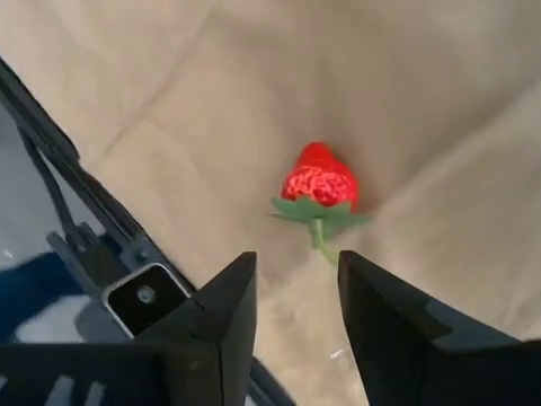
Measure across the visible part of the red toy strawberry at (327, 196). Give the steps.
Physical size ≈ 3.0 cm
Endpoints: (305, 223), (350, 170)
Size in pixels = √((350 − 305)² + (223 − 170)²) = 70 px
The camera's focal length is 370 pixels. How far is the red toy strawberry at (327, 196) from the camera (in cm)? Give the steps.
Depth = focal length × physical size / size in pixels = 370 × 3.0 / 70 = 15.9 cm
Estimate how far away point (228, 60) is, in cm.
17.9
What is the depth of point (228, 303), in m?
0.07
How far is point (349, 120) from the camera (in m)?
0.17
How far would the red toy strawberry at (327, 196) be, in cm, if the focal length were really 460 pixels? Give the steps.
Depth = focal length × physical size / size in pixels = 460 × 3.0 / 70 = 19.7 cm
